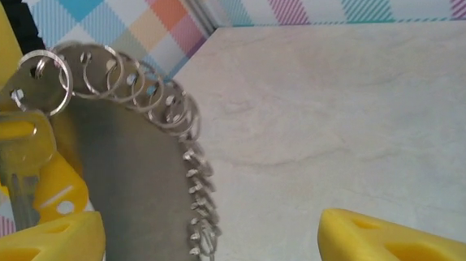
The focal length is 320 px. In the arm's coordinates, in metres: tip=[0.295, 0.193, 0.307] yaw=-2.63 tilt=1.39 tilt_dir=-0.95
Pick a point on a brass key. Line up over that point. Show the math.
Brass key: at (12, 143)
Going straight down, the gripper lands: below the picture
Gap right in the picture: about -0.053 m
Gap up in the picture: about 0.024 m
Picture right, in the arm's axes = (cos(yaw), sin(yaw)) = (cos(-2.63), sin(-2.63)) = (-0.872, -0.490)
Picture up, in the arm's axes = (-sin(yaw), cos(yaw)) = (0.490, -0.872)
Move = gap right * picture right + gap up * picture up = -0.053 * (-0.872, -0.490) + 0.024 * (0.490, -0.872) = (0.058, 0.005) m
Target = tip + move = (0.295, 0.193) + (0.058, 0.005) = (0.353, 0.198) m
Distance to move = sqrt(0.058^2 + 0.005^2) = 0.058 m
Lined up before the move (within 0.02 m)? 0.058 >= 0.02, so no
